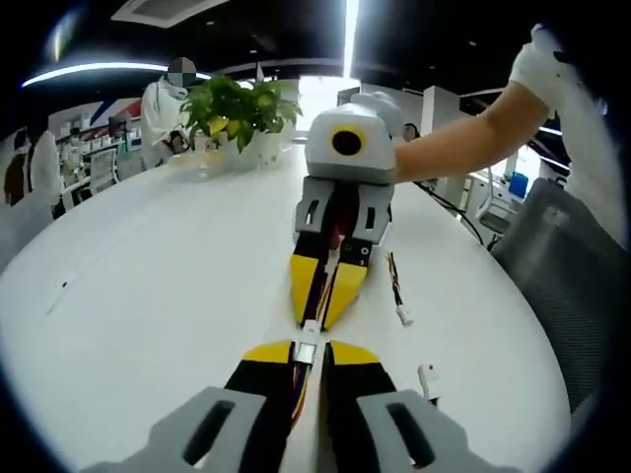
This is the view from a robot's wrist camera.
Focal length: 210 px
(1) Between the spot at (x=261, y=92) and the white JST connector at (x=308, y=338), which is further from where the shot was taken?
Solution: The spot at (x=261, y=92).
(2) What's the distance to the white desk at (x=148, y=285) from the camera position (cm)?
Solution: Around 15.1 cm.
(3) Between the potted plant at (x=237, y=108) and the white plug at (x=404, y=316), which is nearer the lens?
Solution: The white plug.
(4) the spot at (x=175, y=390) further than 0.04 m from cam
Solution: Yes.
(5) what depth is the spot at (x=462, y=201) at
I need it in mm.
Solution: Around 3194 mm.
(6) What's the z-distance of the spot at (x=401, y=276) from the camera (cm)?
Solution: Around 19.2 cm.
